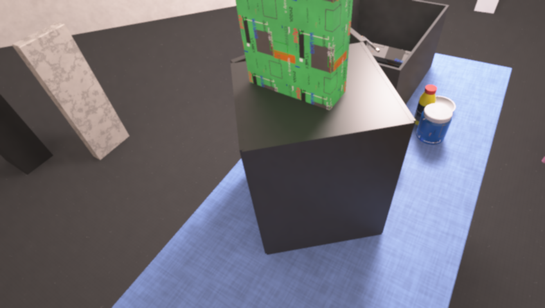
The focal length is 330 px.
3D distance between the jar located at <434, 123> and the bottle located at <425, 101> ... 0.083 metres
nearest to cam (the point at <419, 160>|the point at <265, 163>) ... the point at <265, 163>
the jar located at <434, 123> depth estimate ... 0.888 metres
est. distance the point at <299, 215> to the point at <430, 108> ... 0.510 metres
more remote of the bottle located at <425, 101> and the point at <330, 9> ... the bottle located at <425, 101>
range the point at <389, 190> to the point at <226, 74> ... 2.238 metres
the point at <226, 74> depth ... 2.678 metres
